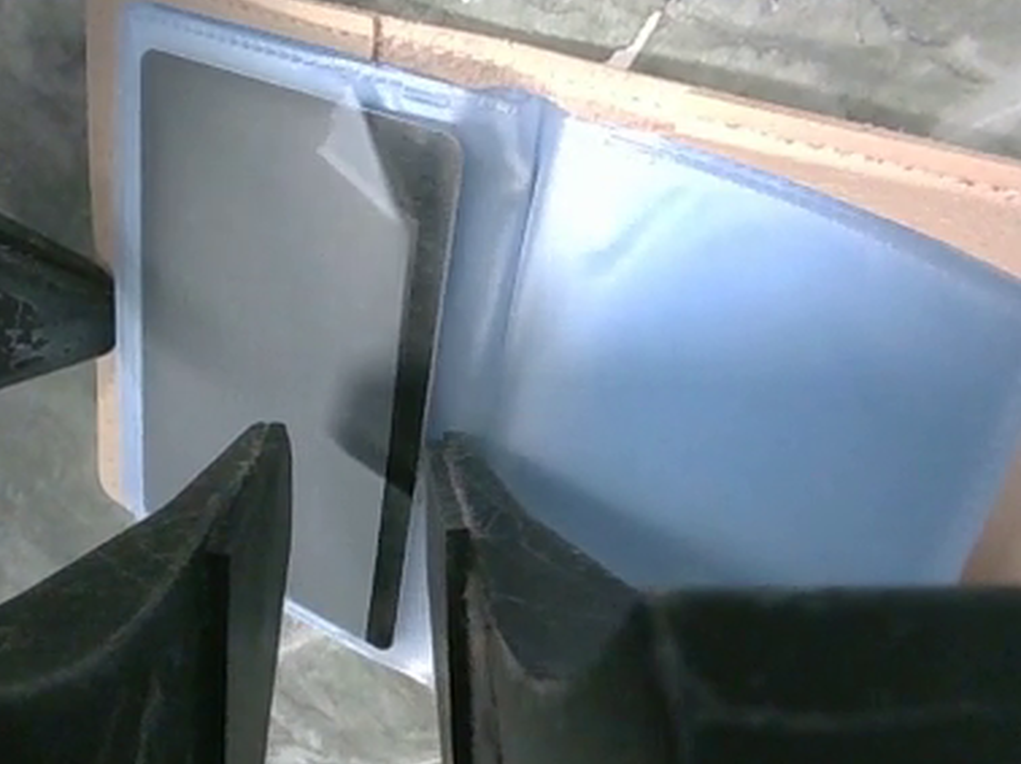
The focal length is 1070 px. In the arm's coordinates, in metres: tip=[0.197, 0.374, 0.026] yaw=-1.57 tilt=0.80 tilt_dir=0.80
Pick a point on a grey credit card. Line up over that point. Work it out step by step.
Grey credit card: at (298, 217)
Going straight down, the gripper lands at: (388, 431)
Offset right in the picture ≈ -0.015 m
Offset up in the picture ≈ 0.030 m
Picture right, in the arm's axes = (cos(yaw), sin(yaw)) = (cos(-1.57), sin(-1.57)) = (0.001, -1.000)
Picture up, in the arm's axes = (-sin(yaw), cos(yaw)) = (1.000, 0.001)
Move = offset right × picture right + offset up × picture up = -0.015 × (0.001, -1.000) + 0.030 × (1.000, 0.001) = (0.030, 0.015) m
Goal = tip + move = (0.197, 0.374) + (0.030, 0.015) = (0.227, 0.389) m
Distance to move = √(0.030² + 0.015²) = 0.034 m
Lined up before moving (within 0.02 m)? 0.034 ≥ 0.02, so no
